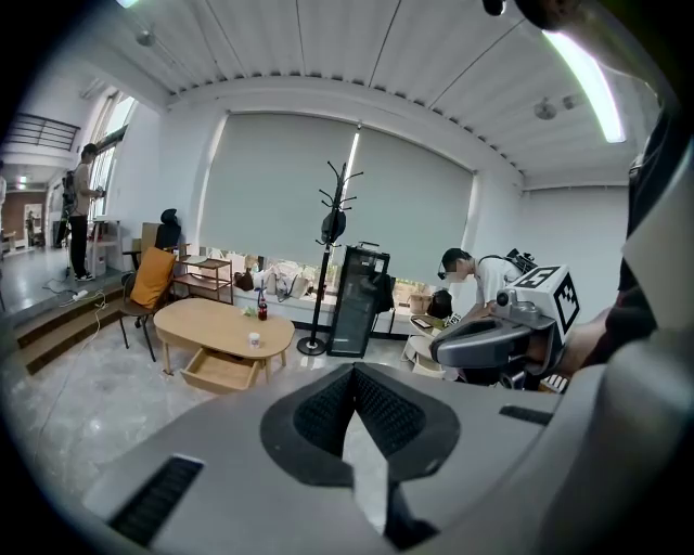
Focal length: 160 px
Need the closer of the table at (x=216, y=323) and point (x=243, y=147) to the camera.
Answer: Of the table at (x=216, y=323) and point (x=243, y=147), the shallower in depth is the table at (x=216, y=323).
Need the closer of point (x=229, y=347) and point (x=428, y=220) to the camera.
Answer: Of point (x=229, y=347) and point (x=428, y=220), the shallower in depth is point (x=229, y=347).
Need the closer of point (x=233, y=315) and point (x=449, y=145) to the camera.
Answer: Of point (x=233, y=315) and point (x=449, y=145), the shallower in depth is point (x=233, y=315).
Say whether point (x=330, y=172) is located less than 4 m from the camera that shot this. (Y/N)
Answer: Y.
So how far away from us is point (x=274, y=155) in this picture? No need to be exact.
Answer: Measured from the camera, point (x=274, y=155) is 1.6 m away.
